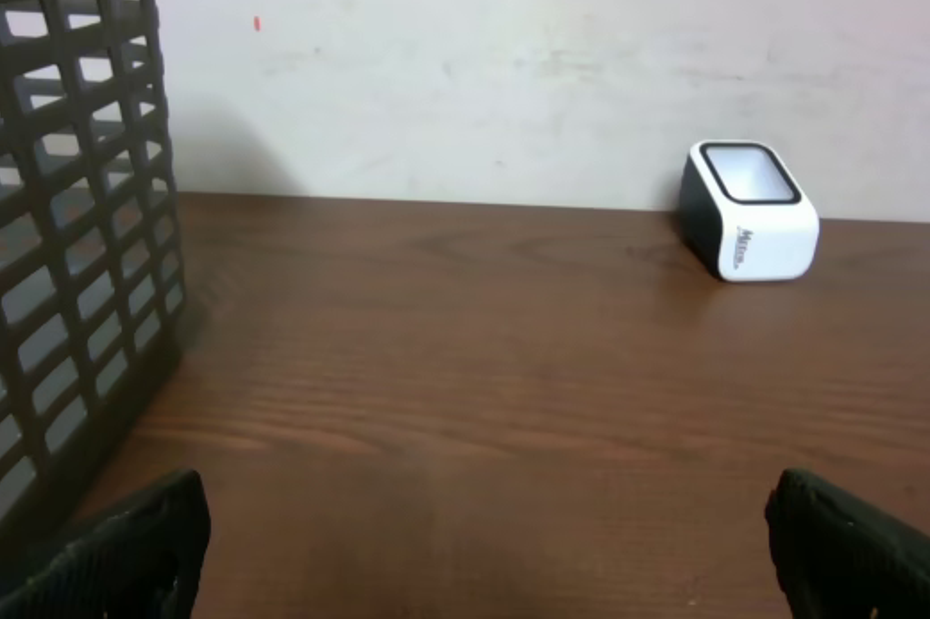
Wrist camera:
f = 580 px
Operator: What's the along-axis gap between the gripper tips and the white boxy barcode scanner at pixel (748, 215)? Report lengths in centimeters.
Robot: about 37.1 cm
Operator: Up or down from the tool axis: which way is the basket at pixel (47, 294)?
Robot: down
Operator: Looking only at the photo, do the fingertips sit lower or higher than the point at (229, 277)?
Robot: lower
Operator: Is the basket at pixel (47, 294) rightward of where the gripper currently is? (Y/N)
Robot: N
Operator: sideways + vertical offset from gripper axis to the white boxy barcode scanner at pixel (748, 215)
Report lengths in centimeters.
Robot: 21.0 cm to the right, 7.1 cm down
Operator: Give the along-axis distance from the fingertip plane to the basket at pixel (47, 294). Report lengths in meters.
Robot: about 0.135 m
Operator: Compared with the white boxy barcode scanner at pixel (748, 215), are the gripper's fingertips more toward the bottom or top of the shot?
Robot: bottom
